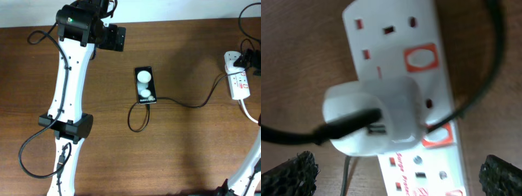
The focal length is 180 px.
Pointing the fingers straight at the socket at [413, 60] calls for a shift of 0.8 cm right and 4.5 cm up.
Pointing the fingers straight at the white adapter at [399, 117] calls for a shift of 0.0 cm left and 2.2 cm up.
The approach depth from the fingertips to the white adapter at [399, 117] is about 1.0 cm.
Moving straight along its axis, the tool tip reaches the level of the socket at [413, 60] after 4.6 cm.
